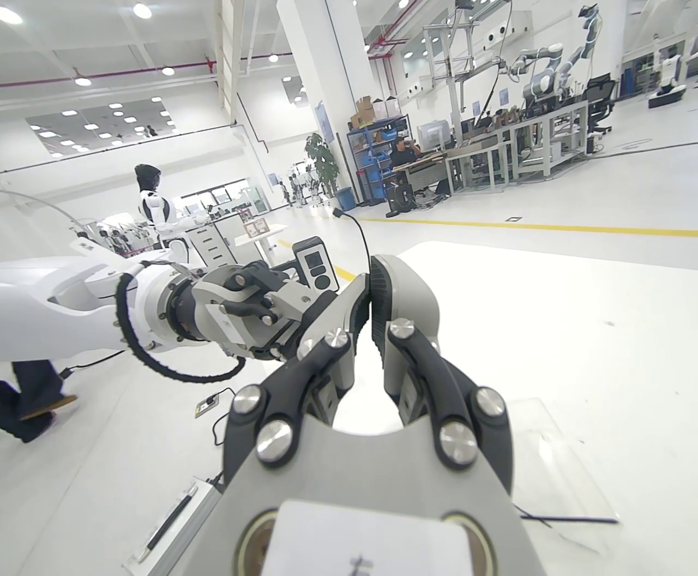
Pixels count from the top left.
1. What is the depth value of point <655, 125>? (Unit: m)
3.724
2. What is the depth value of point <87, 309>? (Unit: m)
0.237
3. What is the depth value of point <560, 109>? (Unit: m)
3.085
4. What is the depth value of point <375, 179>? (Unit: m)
4.676
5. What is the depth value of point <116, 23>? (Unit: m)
4.072
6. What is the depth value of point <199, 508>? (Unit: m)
0.850
